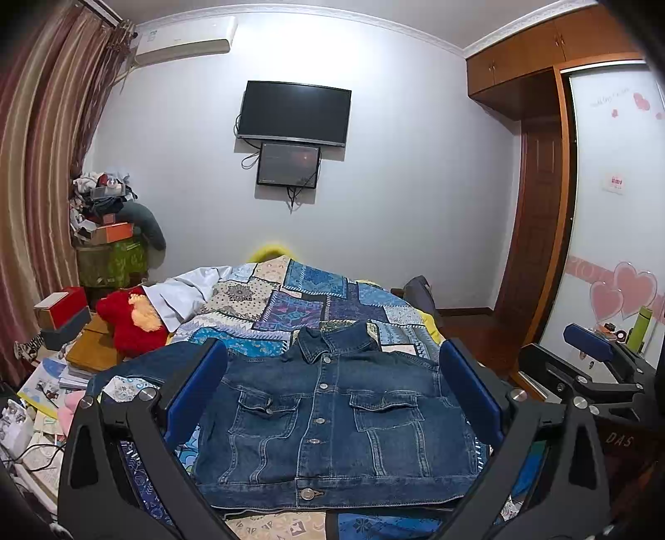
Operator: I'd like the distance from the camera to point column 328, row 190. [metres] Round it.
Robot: 1.75 m
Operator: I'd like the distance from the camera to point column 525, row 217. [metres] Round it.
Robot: 1.89 m
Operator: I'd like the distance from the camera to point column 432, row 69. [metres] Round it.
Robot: 1.58 m
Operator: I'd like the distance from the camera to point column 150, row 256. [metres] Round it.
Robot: 1.62 m
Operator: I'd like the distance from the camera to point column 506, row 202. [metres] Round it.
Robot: 2.05 m
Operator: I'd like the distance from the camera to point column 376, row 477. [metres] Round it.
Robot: 0.22 m
